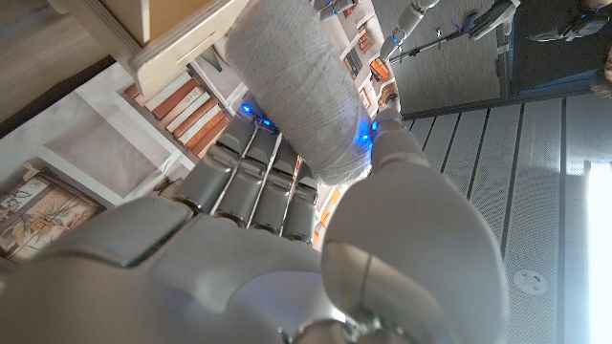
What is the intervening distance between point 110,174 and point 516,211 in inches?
71.12

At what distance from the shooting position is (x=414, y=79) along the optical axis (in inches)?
78.65

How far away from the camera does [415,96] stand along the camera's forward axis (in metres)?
2.10

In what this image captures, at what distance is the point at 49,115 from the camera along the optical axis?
0.37 m

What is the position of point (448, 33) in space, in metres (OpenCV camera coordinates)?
(1.129, -1.017, 1.627)

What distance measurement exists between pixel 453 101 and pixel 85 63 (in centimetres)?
239.4

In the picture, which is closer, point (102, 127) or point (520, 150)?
point (102, 127)

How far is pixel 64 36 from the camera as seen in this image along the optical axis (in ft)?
0.94

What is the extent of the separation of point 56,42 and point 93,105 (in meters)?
0.14

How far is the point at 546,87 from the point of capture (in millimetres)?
1510

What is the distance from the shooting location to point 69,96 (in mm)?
378

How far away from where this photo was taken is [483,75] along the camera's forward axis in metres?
1.67

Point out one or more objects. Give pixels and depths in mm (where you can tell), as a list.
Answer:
- string (296,91)
- wooden box (163,29): 175 mm

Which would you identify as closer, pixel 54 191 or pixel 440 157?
pixel 54 191

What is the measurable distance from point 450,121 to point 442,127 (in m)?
0.08

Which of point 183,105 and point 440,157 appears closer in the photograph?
point 183,105

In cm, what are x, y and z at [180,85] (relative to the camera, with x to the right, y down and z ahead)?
(-28.3, -19.7, 49.2)

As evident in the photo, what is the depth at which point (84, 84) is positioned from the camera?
1.282ft
